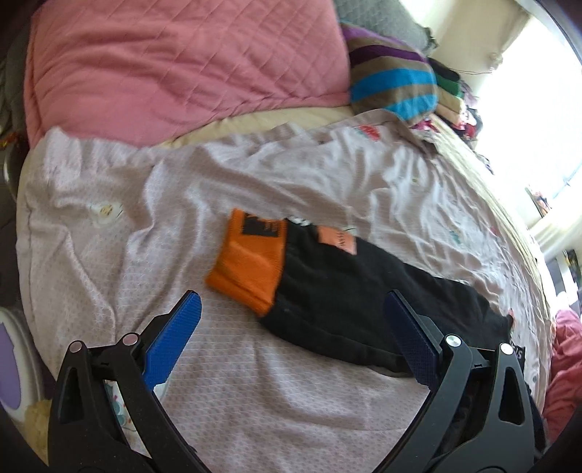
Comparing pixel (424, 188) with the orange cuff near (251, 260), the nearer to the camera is the orange cuff near (251, 260).
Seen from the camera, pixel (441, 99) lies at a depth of 117.6 cm.
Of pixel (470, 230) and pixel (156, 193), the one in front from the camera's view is pixel (156, 193).
